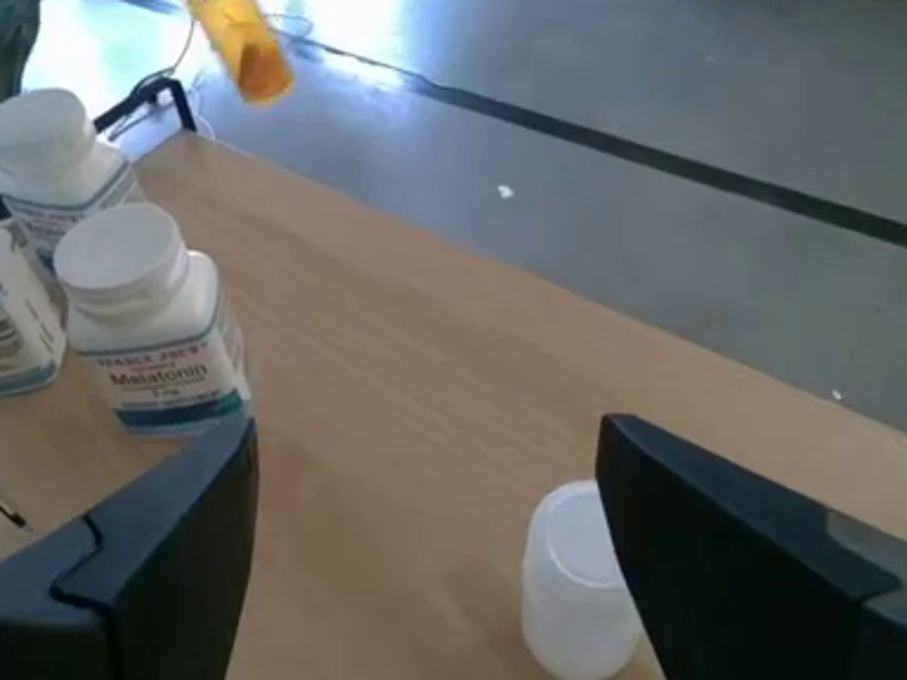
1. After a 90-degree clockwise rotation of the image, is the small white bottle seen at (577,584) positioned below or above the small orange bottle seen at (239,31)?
Below.
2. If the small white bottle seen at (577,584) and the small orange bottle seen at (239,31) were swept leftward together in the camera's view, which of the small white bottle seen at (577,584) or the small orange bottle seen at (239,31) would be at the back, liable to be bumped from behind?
The small white bottle.
